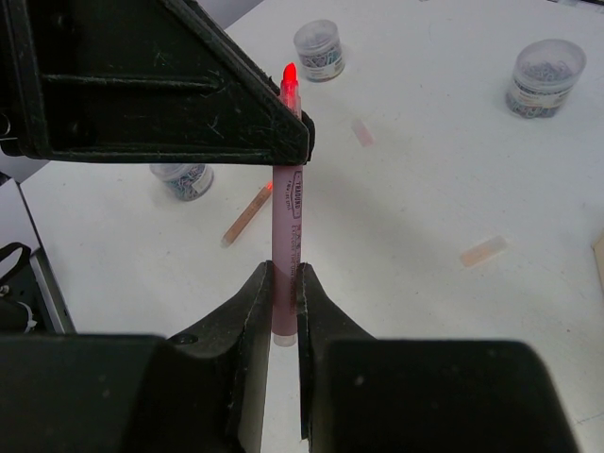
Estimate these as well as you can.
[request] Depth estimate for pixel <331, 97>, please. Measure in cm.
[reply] 48.8 cm
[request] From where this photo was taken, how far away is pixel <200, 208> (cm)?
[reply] 45.5 cm
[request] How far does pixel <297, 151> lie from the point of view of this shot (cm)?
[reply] 12.1 cm
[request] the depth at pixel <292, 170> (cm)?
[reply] 13.1 cm
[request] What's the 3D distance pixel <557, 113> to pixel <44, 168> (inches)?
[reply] 28.2 in
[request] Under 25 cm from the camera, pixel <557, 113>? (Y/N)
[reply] N
